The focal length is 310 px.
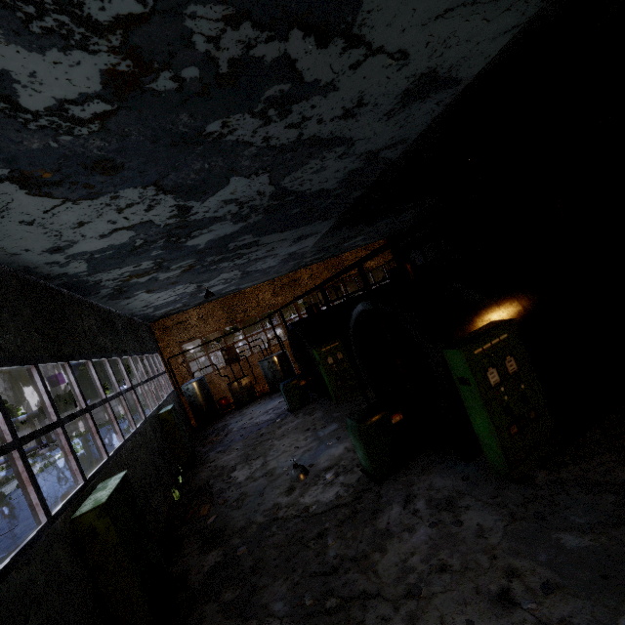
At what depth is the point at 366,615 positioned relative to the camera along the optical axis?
162 inches

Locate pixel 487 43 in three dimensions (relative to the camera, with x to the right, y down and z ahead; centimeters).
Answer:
(285, -437, 508)

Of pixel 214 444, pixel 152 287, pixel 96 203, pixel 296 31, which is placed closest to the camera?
pixel 296 31

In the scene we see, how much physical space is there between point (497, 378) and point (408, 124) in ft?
18.1

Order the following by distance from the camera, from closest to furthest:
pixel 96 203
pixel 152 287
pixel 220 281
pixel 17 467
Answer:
pixel 17 467, pixel 96 203, pixel 152 287, pixel 220 281

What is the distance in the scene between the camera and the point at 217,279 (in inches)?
571

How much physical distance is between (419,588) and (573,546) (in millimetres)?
2012

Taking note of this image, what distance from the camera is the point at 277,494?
7879 millimetres

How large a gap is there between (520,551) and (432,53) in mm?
7184

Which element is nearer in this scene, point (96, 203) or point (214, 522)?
point (96, 203)

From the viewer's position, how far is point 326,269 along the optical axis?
75.5ft

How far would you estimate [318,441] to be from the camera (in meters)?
9.95

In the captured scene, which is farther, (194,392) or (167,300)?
(194,392)

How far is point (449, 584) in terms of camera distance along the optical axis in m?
4.08

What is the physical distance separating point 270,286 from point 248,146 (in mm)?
16502

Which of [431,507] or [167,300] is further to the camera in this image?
[167,300]

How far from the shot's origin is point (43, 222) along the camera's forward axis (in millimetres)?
4969

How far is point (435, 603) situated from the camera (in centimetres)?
393

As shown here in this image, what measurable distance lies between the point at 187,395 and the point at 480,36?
19.0m

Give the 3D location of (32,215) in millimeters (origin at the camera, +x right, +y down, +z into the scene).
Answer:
(-4207, -1461, 4699)

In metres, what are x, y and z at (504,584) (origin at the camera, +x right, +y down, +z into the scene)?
(2.35, 3.33, 3.82)

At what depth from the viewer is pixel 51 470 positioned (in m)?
25.4

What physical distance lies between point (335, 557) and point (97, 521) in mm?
3795
